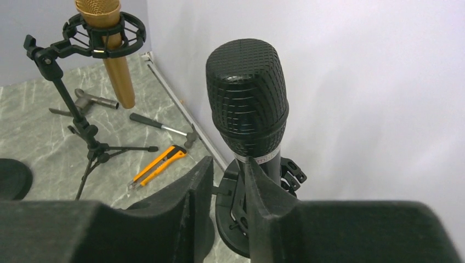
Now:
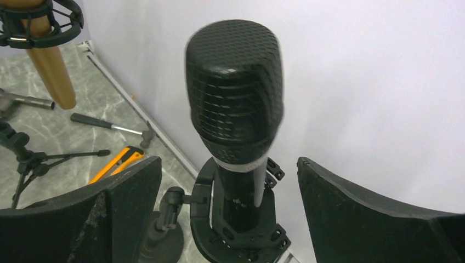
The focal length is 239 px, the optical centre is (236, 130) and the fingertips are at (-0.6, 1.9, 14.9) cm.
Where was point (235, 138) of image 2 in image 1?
[241, 132]
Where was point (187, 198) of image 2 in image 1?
[214, 189]
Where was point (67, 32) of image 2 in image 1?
[133, 45]
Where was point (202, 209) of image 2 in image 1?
[226, 199]
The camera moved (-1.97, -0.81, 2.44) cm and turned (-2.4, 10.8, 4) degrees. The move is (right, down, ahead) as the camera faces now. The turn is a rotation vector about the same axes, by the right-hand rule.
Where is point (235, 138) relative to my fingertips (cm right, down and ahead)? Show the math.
In image 1: (241, 132)
Lens distortion: small
Without the rotation = (241, 132) rotated by (2.4, -10.8, -4) degrees = (195, 123)
Shift in x = 195 − 235 = -40 px
Pixels from centre = 195 − 236 = -41 px
Depth = (focal length × move right − pixels from centre × move ahead) / shift = (239 × (-1.97) − (-41) × 2.44) / (-40) = (-470.83 − (-100.04)) / (-40) = -370.79 / (-40) = 9.3 cm
Right of the camera = (x − centre x) × depth / focal length = (235 − 236) × 9.3 / 239 = 0.0 cm
Down from the camera = (y − centre y) × depth / focal length = (138 − 130) × 9.3 / 239 = 0.3 cm
Offset = (right, down, depth) − fingertips = (0.0, 0.3, 9.3) − (-0.6, 1.9, 14.9) = (0.6, -1.6, -5.6) cm
Would closing now pinch that exact spot? no
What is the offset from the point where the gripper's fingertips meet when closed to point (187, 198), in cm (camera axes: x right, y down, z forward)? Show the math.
In image 1: (214, 189)
Lens distortion: small
Without the rotation = (214, 189) rotated by (2.4, -10.8, -4) degrees = (172, 183)
Shift in x = 172 − 187 = -15 px
Pixels from centre = 172 − 236 = -64 px
Depth = (focal length × move right − pixels from centre × move ahead) / shift = (239 × (-1.97) − (-64) × 2.44) / (-15) = (-470.83 − (-156.16)) / (-15) = -314.67 / (-15) = 21.0 cm
Right of the camera = (x − centre x) × depth / focal length = (187 − 236) × 21.0 / 239 = -4.3 cm
Down from the camera = (y − centre y) × depth / focal length = (198 − 130) × 21.0 / 239 = 6.0 cm
Offset = (right, down, depth) − fingertips = (-4.3, 6.0, 21.0) − (-0.6, 1.9, 14.9) = (-3.7, 4.1, 6.1) cm
Would closing now pinch that exact spot? no
